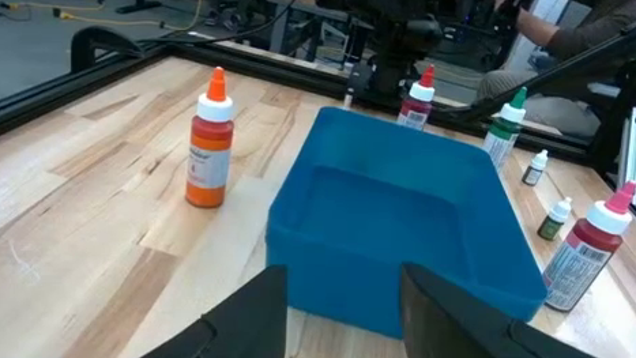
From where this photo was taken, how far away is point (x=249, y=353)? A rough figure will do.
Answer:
7 cm
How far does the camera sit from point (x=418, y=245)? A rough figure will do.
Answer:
42 cm
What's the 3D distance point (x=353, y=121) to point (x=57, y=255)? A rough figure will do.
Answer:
31 cm
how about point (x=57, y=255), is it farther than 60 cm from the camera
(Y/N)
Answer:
N
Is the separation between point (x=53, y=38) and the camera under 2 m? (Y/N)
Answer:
N
